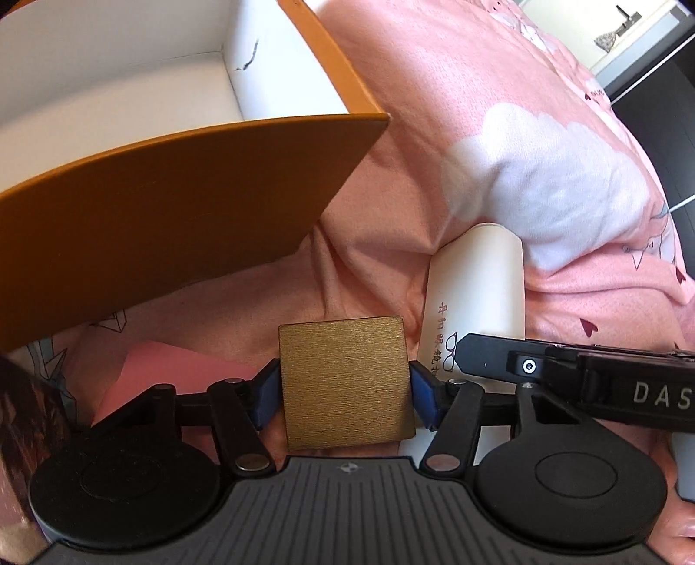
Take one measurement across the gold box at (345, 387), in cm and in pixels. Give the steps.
Actual span: about 5.6 cm
Edges: (340, 320), (351, 447)
Span in pixels = sqrt((351 - 340)^2 + (447 - 320)^2) = 127 px
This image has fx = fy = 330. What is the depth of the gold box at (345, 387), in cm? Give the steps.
Distance = focal length * actual span / span in pixels = 330 * 5.6 / 127 = 14.6 cm
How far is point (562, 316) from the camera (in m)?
0.161
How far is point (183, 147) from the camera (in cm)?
6.8
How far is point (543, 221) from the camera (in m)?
0.160
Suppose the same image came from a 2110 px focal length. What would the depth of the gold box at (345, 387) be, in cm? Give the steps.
Distance = focal length * actual span / span in pixels = 2110 * 5.6 / 127 = 93.0 cm
